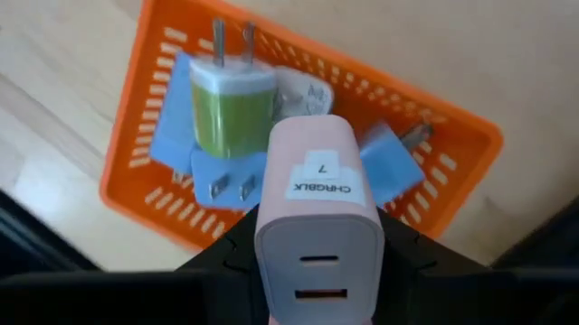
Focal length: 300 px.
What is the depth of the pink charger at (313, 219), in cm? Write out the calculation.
True size ≈ 2.7 cm
Edges: (257, 219), (379, 219)
Size in the image = 379 − 257 = 122 px
Distance = focal length × true size / size in the image = 300 × 2.7 / 122 = 6.6 cm
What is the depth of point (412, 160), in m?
0.122
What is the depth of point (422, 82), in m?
0.158
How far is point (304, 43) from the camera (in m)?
0.112
